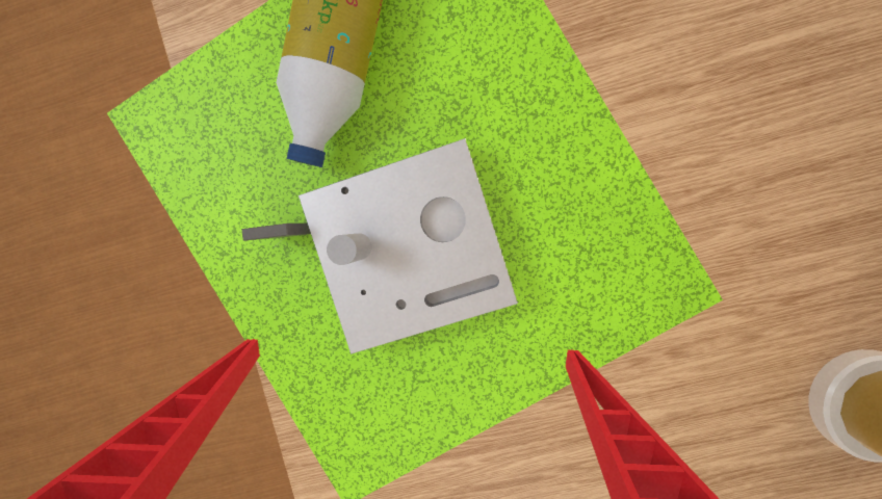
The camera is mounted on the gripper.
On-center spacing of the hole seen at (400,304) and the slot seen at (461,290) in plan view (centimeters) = 5
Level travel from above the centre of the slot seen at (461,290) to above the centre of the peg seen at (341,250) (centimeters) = 9
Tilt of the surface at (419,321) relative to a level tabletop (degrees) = 0
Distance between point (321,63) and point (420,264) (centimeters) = 17
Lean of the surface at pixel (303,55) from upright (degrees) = 82
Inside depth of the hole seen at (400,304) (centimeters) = 1
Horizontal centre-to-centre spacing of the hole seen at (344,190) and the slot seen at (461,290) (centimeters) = 13
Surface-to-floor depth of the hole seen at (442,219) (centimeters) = 1
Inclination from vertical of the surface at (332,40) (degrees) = 66
